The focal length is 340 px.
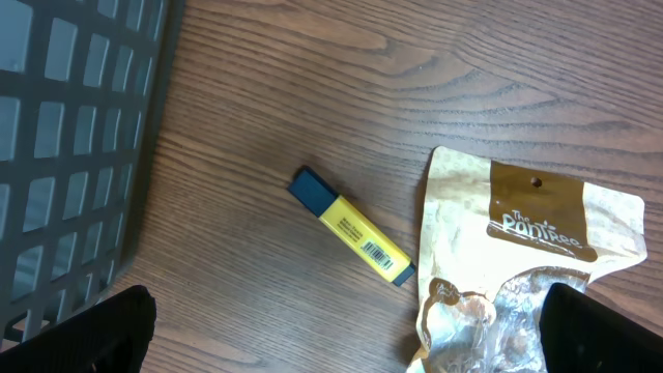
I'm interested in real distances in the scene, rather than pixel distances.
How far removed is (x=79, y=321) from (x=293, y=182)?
185 millimetres

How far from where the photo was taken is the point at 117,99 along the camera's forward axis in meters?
0.192

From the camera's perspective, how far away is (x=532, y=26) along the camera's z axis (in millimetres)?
238

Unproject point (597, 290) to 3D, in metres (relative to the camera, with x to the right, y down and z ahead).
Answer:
(0.206, 0.081, 0.260)

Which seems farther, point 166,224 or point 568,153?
point 166,224

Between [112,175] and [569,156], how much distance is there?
0.316 metres

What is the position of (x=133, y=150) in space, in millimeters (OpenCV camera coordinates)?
(-135, -25, 226)

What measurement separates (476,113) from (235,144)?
18.6 cm

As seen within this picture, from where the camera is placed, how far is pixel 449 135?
0.831 ft

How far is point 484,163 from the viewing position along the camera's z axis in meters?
0.252

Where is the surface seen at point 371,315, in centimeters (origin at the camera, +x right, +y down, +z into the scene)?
(3.2, 10.6, 27.9)

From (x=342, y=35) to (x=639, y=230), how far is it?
0.256 metres

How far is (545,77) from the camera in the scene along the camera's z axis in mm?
242

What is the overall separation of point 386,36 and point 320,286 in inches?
7.96

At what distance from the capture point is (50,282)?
0.177m

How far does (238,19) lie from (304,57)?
0.191 feet

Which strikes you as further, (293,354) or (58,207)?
(293,354)

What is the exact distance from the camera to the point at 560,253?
219 mm

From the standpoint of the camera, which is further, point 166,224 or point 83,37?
point 166,224

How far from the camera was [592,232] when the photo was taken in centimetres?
22.8

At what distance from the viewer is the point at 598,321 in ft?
0.237

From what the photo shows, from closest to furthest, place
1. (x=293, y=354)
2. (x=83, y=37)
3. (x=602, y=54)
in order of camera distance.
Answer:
(x=83, y=37) < (x=602, y=54) < (x=293, y=354)

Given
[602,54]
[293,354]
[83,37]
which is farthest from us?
[293,354]
